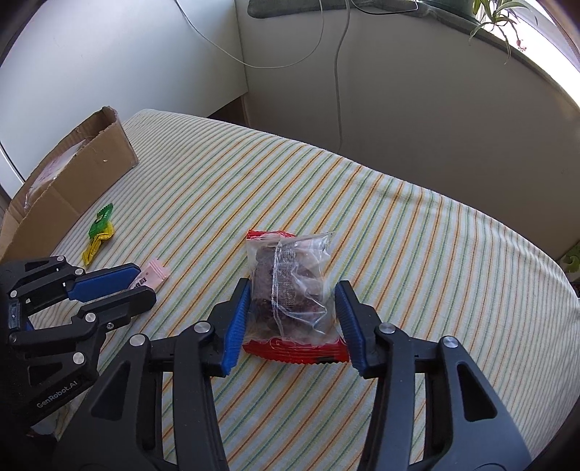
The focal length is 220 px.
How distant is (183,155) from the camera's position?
0.203m

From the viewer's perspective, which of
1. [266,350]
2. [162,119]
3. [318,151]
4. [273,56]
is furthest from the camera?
[273,56]

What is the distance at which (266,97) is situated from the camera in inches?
22.08

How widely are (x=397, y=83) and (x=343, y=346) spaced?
1.561 ft

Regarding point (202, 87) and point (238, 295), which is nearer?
point (238, 295)

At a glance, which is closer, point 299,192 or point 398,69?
point 299,192

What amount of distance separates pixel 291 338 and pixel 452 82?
490mm

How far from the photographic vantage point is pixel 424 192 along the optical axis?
0.525 feet

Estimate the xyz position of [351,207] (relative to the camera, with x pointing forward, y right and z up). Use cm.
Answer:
(15.6, 4.3, 1.6)

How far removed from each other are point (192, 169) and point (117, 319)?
14.5cm

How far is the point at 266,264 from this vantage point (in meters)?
0.114

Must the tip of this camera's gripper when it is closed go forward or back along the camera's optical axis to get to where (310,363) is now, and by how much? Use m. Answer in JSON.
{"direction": "back", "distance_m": 0.035}

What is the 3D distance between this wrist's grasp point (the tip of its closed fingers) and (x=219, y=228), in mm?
68

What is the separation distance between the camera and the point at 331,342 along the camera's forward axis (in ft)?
0.320

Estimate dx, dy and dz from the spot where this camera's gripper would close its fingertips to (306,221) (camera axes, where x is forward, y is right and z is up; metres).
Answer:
(0.022, 0.009, 0.042)

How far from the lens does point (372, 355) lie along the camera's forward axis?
0.066m

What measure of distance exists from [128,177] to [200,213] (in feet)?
0.424

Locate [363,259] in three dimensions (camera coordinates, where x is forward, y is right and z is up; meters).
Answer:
(0.134, 0.045, -0.018)

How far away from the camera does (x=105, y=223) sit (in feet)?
0.486

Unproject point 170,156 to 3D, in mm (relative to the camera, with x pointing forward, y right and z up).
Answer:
(208, -132, 80)

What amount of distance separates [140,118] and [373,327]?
0.424m

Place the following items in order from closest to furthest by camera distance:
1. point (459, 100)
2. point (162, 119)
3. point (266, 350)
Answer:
1. point (266, 350)
2. point (162, 119)
3. point (459, 100)

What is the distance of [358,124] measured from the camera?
1.554 ft

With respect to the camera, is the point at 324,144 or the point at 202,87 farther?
the point at 324,144

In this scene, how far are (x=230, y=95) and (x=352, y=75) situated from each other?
346 mm

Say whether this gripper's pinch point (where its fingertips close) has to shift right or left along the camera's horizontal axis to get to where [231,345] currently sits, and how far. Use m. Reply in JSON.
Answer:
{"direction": "left", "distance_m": 0.023}

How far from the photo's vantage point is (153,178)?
0.189 meters
